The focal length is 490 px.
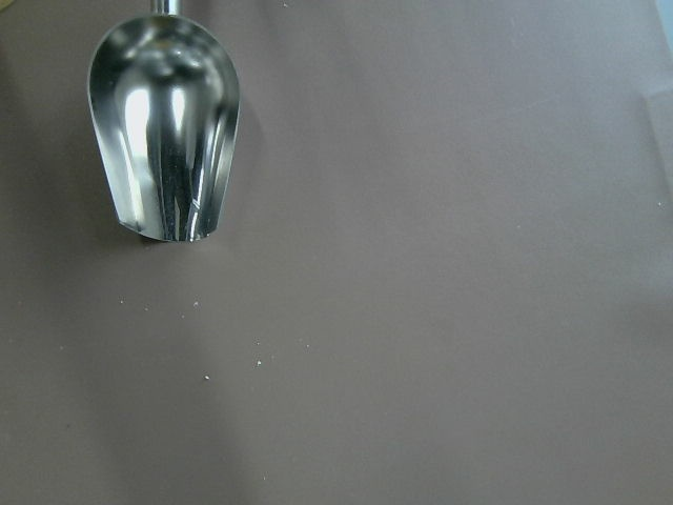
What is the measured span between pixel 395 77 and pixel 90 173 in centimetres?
23.3

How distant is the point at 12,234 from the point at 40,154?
0.200 ft

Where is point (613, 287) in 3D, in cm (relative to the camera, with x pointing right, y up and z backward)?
(21.5, -2.9, -37.8)

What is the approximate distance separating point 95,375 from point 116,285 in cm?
6.7

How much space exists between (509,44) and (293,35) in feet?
0.53

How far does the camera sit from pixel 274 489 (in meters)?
0.37

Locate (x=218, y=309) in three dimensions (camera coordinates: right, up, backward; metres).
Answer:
(-0.088, -0.043, -0.359)

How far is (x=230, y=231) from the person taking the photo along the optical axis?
35.8 cm

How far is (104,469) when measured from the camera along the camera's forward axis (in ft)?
1.17

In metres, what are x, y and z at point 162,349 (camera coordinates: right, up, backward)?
(-0.129, -0.073, -0.357)

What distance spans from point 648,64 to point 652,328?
0.675 ft

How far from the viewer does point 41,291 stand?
35.0 cm

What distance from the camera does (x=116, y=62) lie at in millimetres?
311

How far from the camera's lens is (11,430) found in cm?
35.2

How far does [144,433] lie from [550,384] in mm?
310

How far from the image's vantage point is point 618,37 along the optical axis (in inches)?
14.68

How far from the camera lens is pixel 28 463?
1.158 ft

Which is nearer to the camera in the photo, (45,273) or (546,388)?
(45,273)

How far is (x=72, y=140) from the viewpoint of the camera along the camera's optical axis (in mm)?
349

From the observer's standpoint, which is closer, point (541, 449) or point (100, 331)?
point (100, 331)
